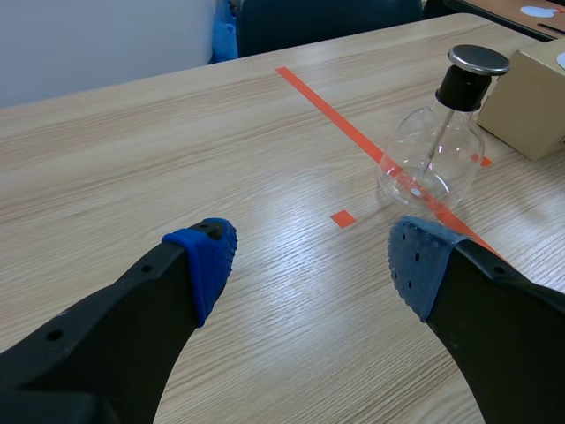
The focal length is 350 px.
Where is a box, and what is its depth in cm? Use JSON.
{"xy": [523, 112], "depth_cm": 43.0}
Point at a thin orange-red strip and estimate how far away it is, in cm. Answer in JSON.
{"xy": [438, 208], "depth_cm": 36.9}
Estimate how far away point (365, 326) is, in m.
0.29
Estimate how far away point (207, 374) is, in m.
0.26
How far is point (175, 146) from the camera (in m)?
0.44
